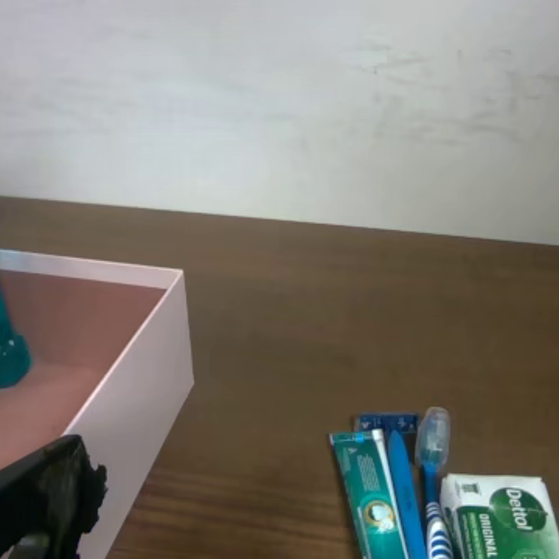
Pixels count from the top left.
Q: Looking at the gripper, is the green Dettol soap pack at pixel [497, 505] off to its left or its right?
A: right
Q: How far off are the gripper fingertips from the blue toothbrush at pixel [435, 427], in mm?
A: 228
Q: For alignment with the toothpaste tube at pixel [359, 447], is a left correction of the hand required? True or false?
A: false
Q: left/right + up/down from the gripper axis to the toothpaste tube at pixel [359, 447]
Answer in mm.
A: right: 15 and down: 150
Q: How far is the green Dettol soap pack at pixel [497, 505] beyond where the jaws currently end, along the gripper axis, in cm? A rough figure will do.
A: 11
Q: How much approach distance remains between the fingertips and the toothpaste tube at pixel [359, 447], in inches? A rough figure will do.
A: 6
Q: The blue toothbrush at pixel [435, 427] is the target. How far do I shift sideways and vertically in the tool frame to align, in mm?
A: right: 62 and down: 139
